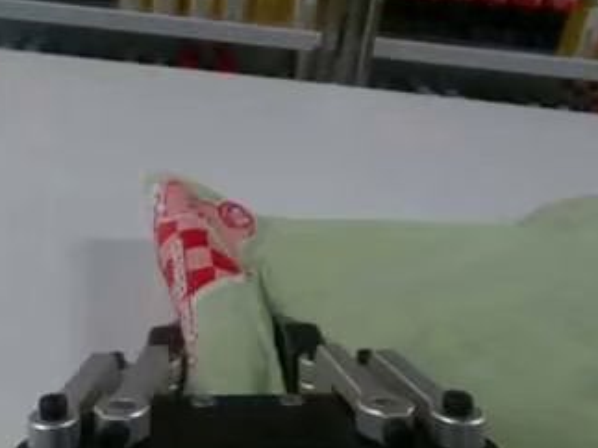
Depth to the shirt seen at x=571, y=343, please.
It's roughly 11.0 inches from the lens.

Find out if the spot at pixel x=441, y=163 is farther than 30 inches from the camera
Reply YES or NO.
NO

In the actual world, the spot at pixel x=565, y=202 is how far from the shirt seen at x=571, y=343?
Somewhere around 6.1 inches.

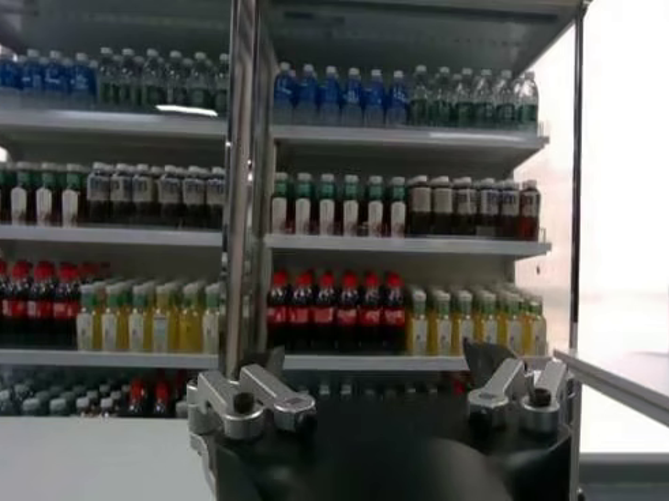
Depth to the vertical metal post seen at x=241, y=177, please.
It's roughly 48.4 inches from the lens.

Find out if the spot at pixel x=162, y=324 is farther than 100 inches from the camera
Reply YES or NO.
NO

In the actual world, the spot at pixel x=38, y=70 is how far from the vertical metal post seen at x=241, y=177?
Somewhere around 29.8 inches.

